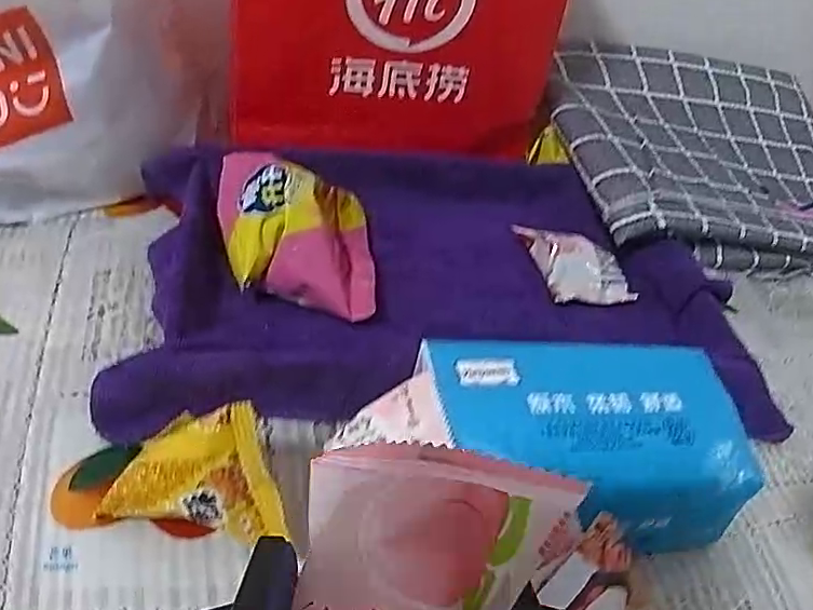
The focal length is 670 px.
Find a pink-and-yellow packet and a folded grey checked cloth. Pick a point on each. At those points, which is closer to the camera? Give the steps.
Pink-and-yellow packet: at (305, 238), depth ≈ 34.6 cm
Folded grey checked cloth: at (709, 157), depth ≈ 49.2 cm
Compare the depths: 34.6 < 49.2
Answer: pink-and-yellow packet
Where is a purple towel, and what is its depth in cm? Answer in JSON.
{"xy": [450, 286], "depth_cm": 40.3}
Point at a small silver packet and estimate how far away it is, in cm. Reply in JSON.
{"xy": [574, 270], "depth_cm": 40.2}
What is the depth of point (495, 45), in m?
0.40
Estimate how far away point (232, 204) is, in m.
0.36
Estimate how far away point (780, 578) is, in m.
0.29
